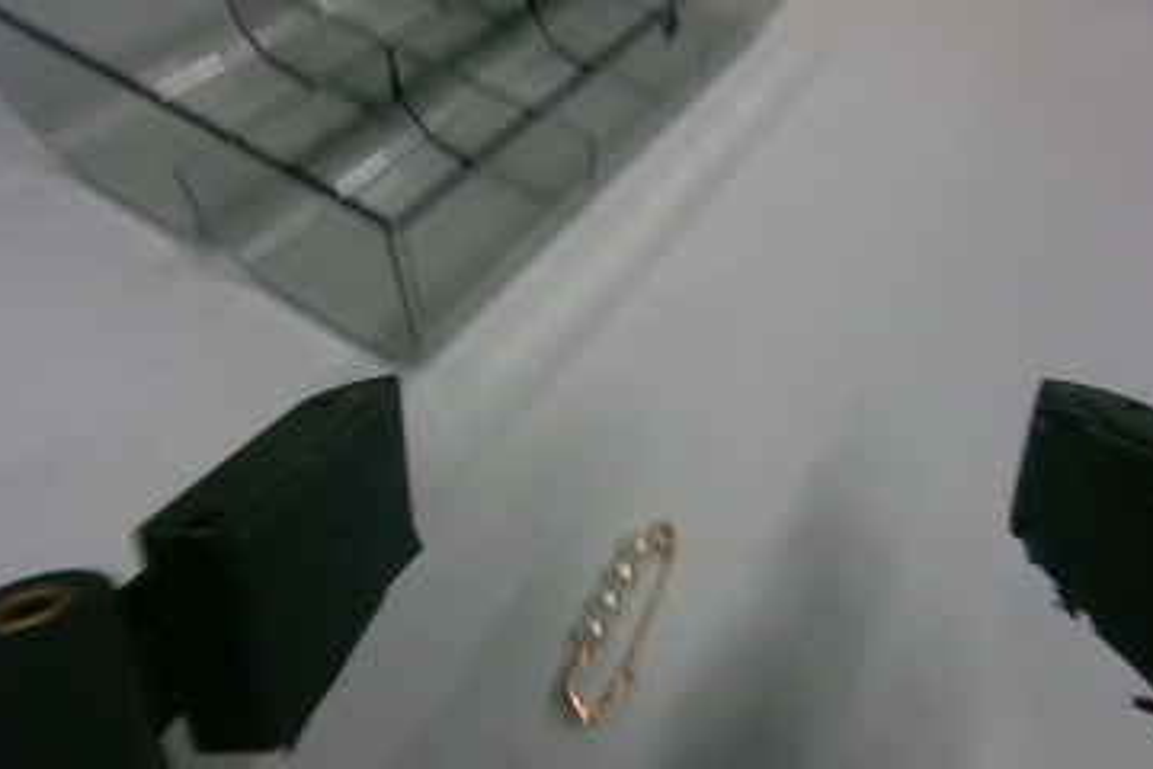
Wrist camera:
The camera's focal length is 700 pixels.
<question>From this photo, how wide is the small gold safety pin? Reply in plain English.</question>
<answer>Around 0.4 inches, I'd say.</answer>
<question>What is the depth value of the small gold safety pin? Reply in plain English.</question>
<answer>Somewhere near 5.3 inches.</answer>
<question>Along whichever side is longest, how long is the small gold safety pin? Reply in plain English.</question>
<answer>It's 1.5 inches long.</answer>
